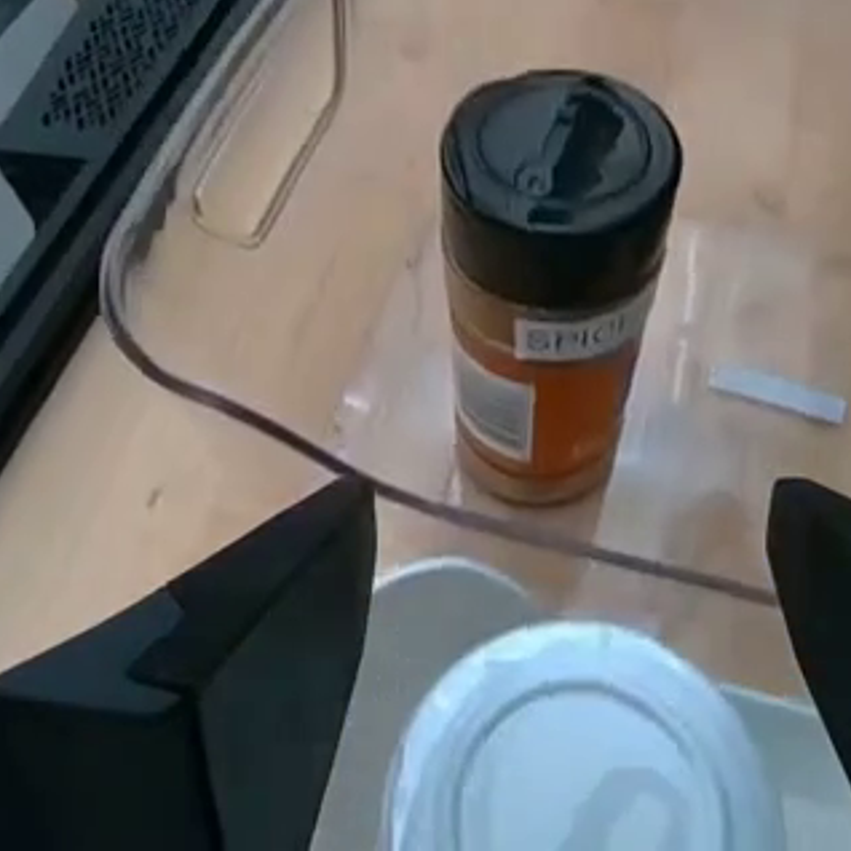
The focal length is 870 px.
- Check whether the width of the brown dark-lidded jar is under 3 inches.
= yes
